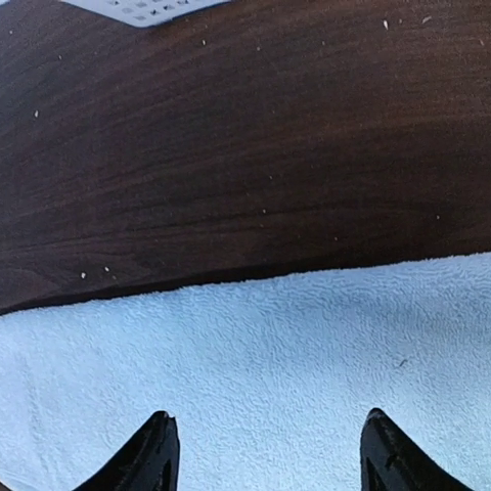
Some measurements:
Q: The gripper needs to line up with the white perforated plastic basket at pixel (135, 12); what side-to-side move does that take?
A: 8.0 cm left, more or less.
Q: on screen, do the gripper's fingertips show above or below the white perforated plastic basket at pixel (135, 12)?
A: The gripper's fingertips appear below the white perforated plastic basket at pixel (135, 12) in the image.
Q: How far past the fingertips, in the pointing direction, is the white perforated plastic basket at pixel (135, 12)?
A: Roughly 15.1 cm.
